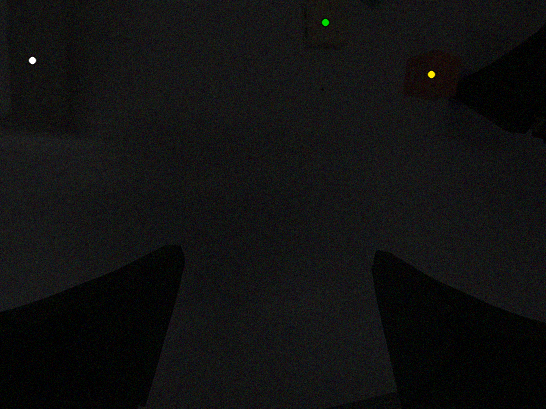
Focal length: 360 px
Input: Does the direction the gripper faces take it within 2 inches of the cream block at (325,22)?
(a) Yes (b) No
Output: (a)
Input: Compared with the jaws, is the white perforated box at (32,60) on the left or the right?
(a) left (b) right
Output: (a)
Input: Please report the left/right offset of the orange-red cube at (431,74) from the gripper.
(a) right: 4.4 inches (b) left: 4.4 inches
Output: (a)
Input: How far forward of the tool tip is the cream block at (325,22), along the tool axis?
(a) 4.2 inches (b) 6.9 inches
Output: (b)
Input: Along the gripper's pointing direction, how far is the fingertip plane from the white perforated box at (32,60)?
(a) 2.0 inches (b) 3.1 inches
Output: (a)
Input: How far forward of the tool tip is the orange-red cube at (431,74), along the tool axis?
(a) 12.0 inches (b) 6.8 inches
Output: (b)
